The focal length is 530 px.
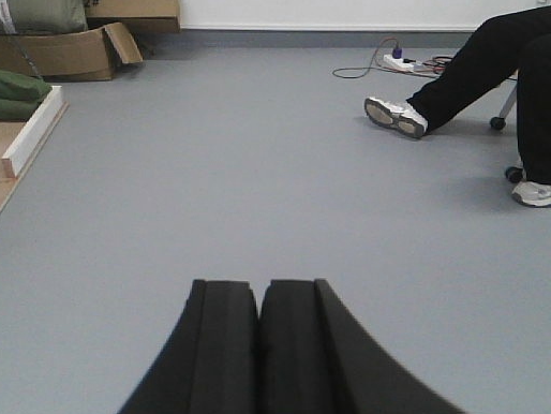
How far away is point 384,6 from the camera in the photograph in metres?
3.074

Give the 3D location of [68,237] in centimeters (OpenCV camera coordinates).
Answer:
(-61.9, 9.1, 157.9)

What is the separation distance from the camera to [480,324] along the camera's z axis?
4.443ft

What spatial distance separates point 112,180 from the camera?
185.6 cm

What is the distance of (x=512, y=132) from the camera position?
89.67 inches

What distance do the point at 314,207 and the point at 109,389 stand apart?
2.838 ft

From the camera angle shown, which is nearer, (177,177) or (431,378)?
(431,378)

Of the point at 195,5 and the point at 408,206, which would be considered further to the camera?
the point at 195,5

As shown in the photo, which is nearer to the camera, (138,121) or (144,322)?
(144,322)

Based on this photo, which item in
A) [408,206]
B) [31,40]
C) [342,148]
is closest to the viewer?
[408,206]

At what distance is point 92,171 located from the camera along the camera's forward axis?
1.907m

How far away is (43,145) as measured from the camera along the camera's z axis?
6.741 feet

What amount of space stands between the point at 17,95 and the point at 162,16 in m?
0.918

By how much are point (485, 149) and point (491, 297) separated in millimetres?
884

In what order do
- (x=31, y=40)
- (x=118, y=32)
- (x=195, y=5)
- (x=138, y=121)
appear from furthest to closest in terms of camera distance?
(x=195, y=5), (x=118, y=32), (x=31, y=40), (x=138, y=121)

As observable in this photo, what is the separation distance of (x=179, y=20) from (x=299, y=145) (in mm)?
1176

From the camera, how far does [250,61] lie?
9.709ft

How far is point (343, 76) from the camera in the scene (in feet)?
9.157

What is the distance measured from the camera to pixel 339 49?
124.70 inches

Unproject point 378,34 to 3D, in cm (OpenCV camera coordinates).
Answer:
(62.0, -103.5, 316.9)

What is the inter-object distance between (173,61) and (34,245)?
166.9cm

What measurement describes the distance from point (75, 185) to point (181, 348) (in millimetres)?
1841

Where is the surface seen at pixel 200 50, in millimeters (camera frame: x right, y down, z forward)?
(-440, -922, 3081)
